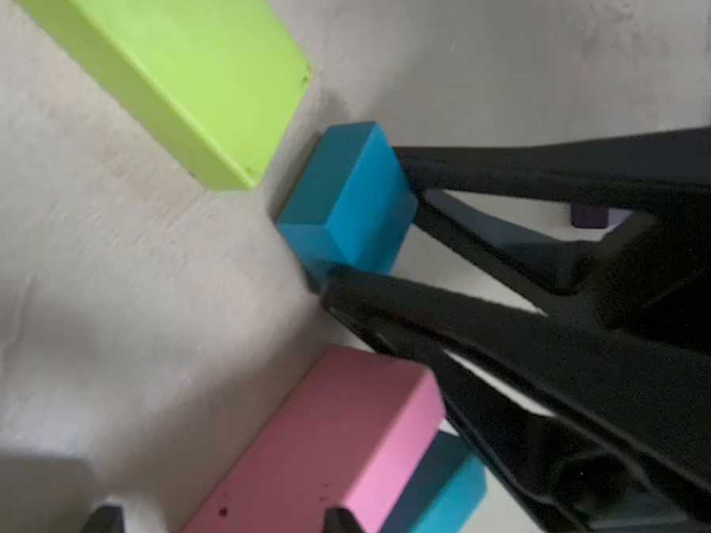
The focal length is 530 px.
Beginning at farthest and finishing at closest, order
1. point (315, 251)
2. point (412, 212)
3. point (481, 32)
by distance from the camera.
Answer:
1. point (481, 32)
2. point (412, 212)
3. point (315, 251)

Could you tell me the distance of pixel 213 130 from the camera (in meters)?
0.087

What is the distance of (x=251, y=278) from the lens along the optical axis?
0.365 feet

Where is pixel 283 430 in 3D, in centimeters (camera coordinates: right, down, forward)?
(-1.6, 3.3, 11.6)

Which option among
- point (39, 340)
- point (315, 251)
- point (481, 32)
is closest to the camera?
point (39, 340)

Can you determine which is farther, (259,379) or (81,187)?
(259,379)

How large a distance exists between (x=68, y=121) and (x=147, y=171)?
1.6 centimetres

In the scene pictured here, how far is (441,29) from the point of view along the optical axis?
16.8 cm

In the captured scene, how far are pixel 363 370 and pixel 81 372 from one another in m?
0.063

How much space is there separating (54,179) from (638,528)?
121 mm

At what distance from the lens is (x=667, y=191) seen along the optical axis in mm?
124

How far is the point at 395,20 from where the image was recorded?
0.148 meters

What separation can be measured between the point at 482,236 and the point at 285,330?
0.191 feet

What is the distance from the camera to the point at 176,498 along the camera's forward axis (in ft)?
0.327

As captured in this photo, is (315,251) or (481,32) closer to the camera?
(315,251)

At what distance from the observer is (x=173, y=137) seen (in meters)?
0.089

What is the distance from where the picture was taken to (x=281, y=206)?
0.118 m

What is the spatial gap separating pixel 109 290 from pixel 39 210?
1.8 centimetres

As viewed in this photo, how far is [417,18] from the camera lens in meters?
0.157

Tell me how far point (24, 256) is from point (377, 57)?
0.102 metres

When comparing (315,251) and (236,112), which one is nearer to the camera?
(236,112)

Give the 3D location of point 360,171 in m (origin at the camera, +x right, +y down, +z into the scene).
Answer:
(0.000, -0.020, 0.120)

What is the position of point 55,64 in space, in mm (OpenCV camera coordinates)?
(-48, -30, 75)
